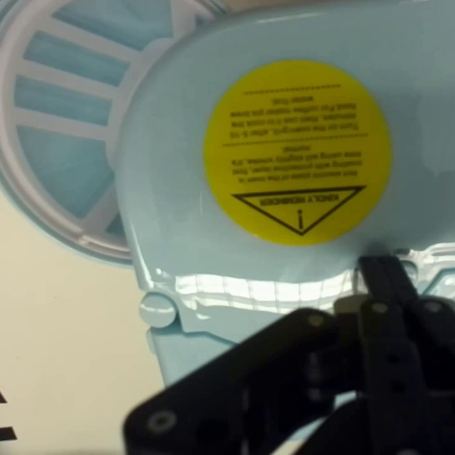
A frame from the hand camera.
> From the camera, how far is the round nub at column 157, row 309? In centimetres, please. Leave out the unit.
19.7
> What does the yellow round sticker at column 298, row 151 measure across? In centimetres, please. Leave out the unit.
6.8
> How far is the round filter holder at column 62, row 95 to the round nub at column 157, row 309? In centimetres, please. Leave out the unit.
9.7
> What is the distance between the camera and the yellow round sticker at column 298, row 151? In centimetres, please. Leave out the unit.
16.8
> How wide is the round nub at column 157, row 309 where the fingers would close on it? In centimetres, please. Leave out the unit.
1.6
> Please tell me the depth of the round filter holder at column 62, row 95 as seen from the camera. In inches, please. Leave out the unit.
7.5
